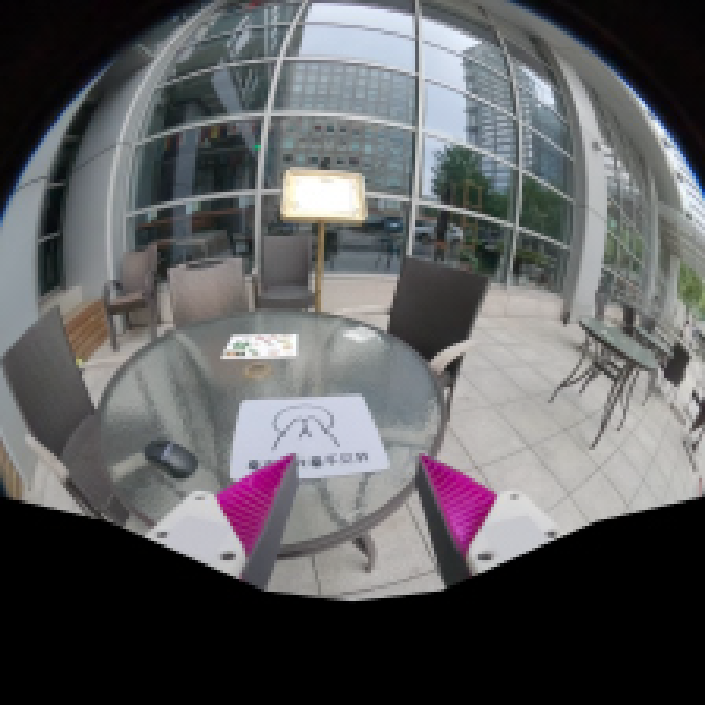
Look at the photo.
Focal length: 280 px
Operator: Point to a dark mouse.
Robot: 168,461
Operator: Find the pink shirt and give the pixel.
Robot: I don't see any pink shirt in this image.
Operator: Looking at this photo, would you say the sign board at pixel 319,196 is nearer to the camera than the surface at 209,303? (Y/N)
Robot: Y.
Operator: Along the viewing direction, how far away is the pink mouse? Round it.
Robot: I can't spot any pink mouse.
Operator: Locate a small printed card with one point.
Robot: 262,344
